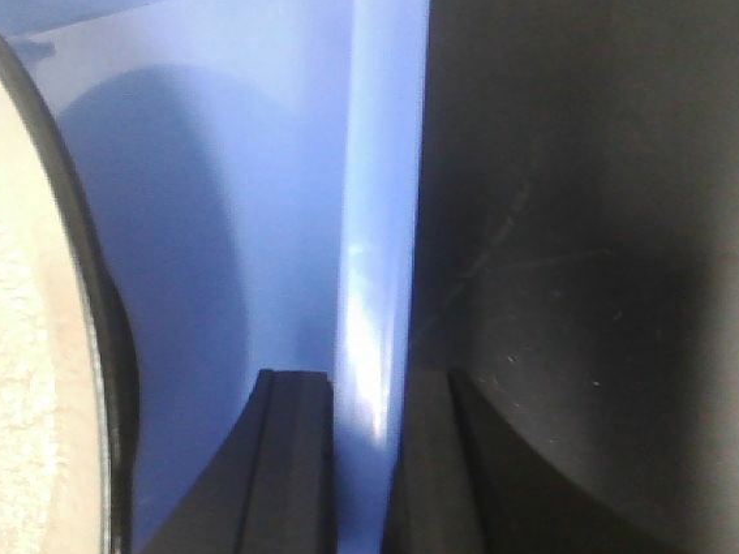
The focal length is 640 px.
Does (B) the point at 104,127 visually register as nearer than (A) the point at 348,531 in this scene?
No

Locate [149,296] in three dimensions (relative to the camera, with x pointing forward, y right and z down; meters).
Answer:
(0.187, -0.064, 0.006)

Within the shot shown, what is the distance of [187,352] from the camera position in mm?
182

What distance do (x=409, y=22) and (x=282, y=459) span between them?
0.068 meters

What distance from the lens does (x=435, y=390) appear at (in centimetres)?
9.7

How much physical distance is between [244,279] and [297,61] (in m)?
0.061

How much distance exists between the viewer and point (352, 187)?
0.102m

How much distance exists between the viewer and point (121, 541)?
10.1 cm

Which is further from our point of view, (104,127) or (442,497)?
(104,127)

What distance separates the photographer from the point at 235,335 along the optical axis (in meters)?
0.178

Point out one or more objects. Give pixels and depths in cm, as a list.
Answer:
- disk (4,347): 14.7 cm

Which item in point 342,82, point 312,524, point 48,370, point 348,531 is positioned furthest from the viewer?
point 342,82

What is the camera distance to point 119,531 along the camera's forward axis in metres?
0.101

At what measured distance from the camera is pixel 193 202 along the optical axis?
0.182 metres

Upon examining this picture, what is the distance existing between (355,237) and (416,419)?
0.096 feet

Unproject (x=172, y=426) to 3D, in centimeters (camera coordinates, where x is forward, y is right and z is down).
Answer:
(18.0, -5.4, 4.1)

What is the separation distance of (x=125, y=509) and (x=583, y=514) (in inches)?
2.72

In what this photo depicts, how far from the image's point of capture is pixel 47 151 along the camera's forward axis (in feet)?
0.340
